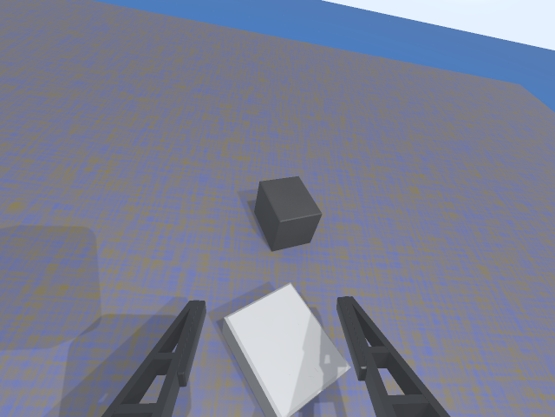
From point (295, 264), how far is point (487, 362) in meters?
0.111

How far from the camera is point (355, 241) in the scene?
0.647ft

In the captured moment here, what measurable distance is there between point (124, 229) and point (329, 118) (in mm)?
217

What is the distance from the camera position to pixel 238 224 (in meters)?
0.190

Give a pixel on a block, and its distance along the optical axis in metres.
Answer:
[283,351], 0.124 metres

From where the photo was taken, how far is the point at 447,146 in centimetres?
30.8

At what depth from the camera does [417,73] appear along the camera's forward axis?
0.443 metres

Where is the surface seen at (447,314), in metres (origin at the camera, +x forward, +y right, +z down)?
(0.172, 0.096, 0.060)

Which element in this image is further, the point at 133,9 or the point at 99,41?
the point at 133,9

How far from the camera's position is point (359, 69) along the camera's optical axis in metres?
0.413

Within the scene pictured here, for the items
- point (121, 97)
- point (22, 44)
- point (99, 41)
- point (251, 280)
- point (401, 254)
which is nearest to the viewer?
point (251, 280)

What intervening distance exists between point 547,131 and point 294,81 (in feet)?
1.066

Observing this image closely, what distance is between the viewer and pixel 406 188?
0.810ft

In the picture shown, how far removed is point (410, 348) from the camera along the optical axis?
154mm

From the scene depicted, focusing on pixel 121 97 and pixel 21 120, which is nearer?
pixel 21 120

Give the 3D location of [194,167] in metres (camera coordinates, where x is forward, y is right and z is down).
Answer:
(0.219, -0.060, -0.030)

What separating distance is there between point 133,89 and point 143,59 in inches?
2.58

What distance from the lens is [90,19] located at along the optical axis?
1.206 ft
